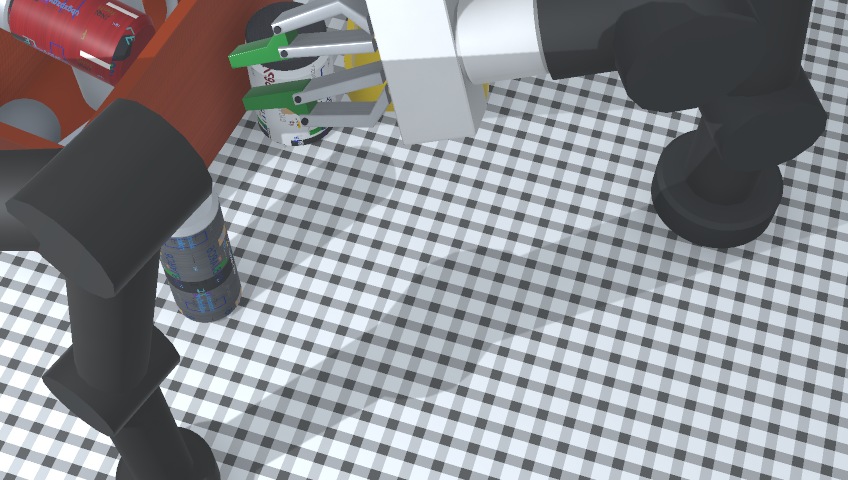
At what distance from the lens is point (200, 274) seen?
2.725 feet

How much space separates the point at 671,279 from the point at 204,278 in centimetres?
37.3

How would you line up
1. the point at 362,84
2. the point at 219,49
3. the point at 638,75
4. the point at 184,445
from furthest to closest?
the point at 219,49
the point at 184,445
the point at 362,84
the point at 638,75

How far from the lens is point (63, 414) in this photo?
85.3cm

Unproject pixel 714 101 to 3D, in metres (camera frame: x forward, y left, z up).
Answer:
(0.825, -0.212, 0.101)

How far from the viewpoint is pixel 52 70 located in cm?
103.1

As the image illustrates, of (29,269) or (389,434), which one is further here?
(29,269)

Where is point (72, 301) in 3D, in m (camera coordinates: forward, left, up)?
(0.514, 0.160, -0.028)

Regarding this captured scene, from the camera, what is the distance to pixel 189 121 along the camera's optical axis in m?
0.911

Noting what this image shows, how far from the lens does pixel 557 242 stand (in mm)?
939

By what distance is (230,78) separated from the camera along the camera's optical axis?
0.955 m

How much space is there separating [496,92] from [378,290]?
23.1cm

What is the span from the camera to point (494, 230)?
0.945 meters

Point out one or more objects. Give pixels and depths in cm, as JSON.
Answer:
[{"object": "can", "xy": [202, 265], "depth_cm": 82.2}]

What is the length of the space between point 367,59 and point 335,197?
0.505ft

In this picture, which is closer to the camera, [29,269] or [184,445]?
[184,445]

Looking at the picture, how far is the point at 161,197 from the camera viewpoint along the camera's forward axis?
425mm
